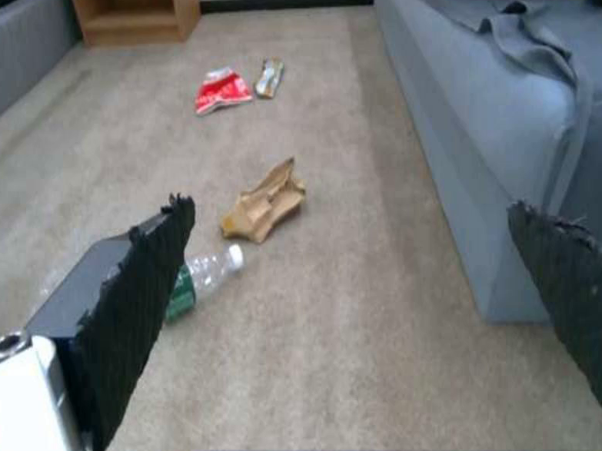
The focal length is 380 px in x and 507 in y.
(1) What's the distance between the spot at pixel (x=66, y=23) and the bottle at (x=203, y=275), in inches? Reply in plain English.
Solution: The real-world distance between the spot at pixel (x=66, y=23) and the bottle at (x=203, y=275) is approximately 51.1 inches.
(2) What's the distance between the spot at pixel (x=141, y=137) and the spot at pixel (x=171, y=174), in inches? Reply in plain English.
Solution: The real-world distance between the spot at pixel (x=141, y=137) and the spot at pixel (x=171, y=174) is approximately 7.6 inches.
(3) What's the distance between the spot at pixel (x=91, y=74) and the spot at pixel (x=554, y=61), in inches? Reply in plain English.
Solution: The real-world distance between the spot at pixel (x=91, y=74) and the spot at pixel (x=554, y=61) is approximately 55.9 inches.
